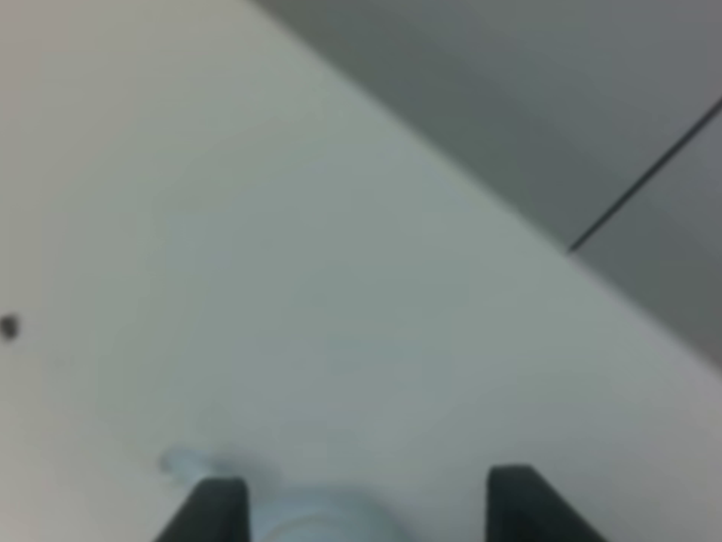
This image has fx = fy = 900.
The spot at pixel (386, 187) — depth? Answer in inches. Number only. 16.6
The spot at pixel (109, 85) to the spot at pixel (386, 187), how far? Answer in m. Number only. 0.135
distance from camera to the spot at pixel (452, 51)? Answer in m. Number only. 0.533
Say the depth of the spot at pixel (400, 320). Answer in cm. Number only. 40.1
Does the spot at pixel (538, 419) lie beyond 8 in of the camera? yes
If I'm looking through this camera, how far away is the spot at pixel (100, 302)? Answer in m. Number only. 0.373
